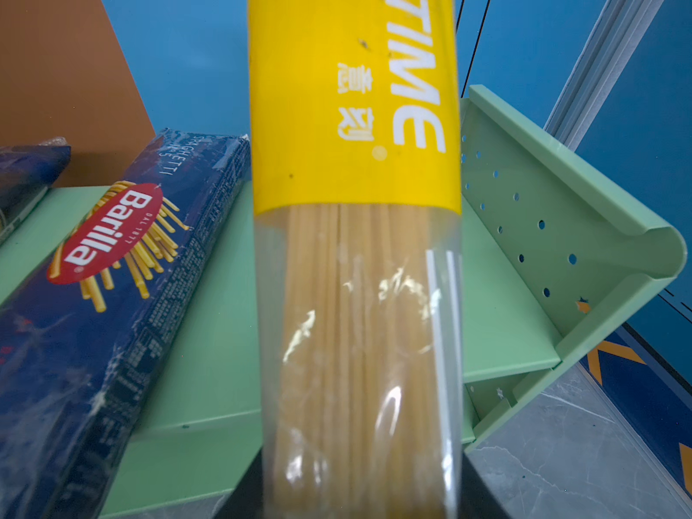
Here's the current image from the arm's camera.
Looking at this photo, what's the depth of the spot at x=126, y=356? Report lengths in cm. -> Approx. 12.9 cm.
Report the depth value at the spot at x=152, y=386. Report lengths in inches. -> Approx. 5.9 in.
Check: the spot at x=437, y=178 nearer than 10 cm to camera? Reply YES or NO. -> YES.
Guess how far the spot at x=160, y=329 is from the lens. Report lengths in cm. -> Approx. 14.9 cm.
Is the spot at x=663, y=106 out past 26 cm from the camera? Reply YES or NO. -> YES.
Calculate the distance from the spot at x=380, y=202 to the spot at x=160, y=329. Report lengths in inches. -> Approx. 5.3 in.
